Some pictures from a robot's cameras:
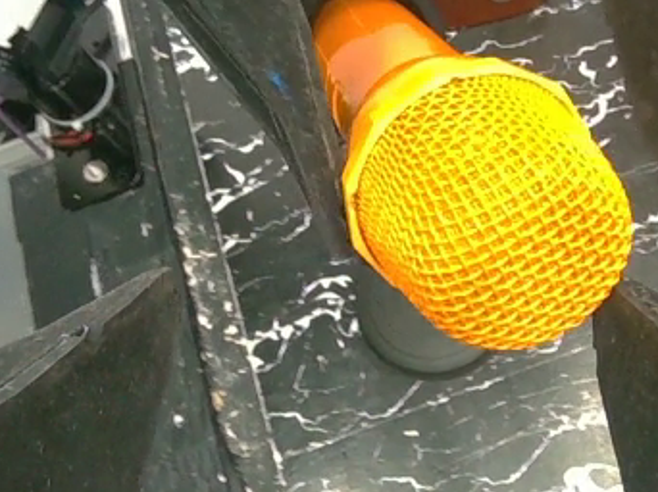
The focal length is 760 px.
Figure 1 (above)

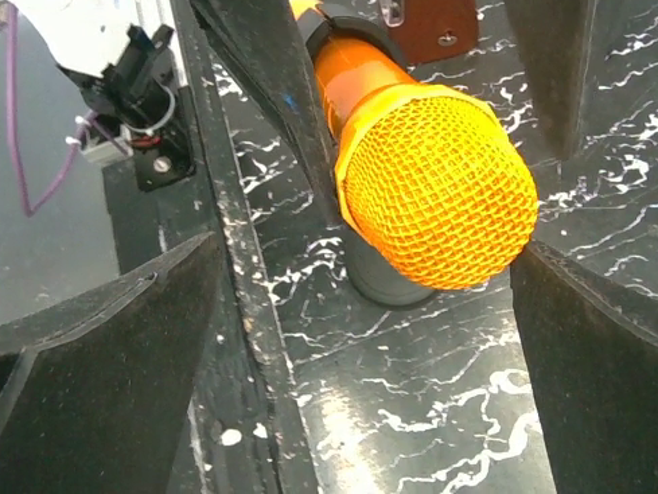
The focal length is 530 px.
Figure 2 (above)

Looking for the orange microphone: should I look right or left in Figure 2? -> Right
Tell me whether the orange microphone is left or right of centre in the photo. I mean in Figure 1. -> Right
